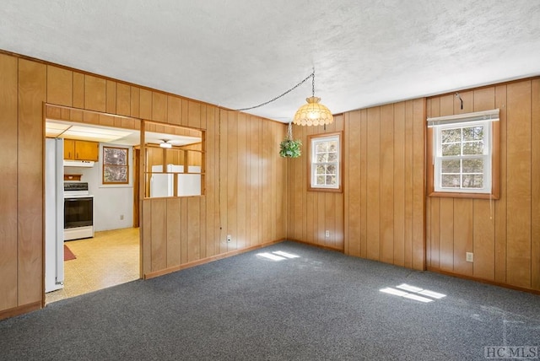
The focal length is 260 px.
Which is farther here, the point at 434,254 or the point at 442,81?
the point at 434,254

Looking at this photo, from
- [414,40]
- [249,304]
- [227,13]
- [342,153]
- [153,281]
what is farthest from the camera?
[342,153]

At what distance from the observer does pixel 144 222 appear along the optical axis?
3465mm

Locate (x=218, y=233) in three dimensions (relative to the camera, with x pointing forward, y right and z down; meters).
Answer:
(4.34, -0.85, 0.87)

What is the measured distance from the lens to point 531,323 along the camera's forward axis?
2418 mm

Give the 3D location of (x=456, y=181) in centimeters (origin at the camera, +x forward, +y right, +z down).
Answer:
(364, 257, 2)

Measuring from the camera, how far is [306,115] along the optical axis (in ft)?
8.62

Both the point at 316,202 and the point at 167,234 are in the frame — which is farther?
the point at 316,202

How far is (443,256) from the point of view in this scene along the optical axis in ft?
12.1

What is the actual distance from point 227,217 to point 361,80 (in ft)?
9.48

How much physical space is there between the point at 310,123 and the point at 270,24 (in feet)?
3.56

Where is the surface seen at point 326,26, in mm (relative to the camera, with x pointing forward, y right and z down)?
(2057, 443, -1199)

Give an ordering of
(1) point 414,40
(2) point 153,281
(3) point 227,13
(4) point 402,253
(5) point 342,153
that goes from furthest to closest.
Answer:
(5) point 342,153
(4) point 402,253
(2) point 153,281
(1) point 414,40
(3) point 227,13

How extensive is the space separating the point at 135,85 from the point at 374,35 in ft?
9.19

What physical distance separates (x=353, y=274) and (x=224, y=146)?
2.80 metres

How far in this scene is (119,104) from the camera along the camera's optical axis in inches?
126

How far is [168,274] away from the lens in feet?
11.9

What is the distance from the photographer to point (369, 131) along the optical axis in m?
4.36

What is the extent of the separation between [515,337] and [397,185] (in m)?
2.24

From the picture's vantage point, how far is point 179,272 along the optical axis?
12.1 ft

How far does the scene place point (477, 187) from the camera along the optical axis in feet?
11.4

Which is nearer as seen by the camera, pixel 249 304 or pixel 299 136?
pixel 249 304

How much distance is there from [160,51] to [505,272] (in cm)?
461
